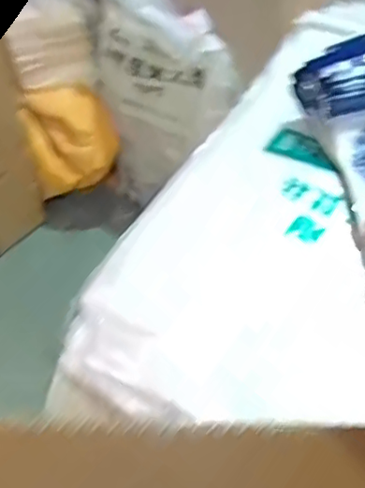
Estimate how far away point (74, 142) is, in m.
1.252
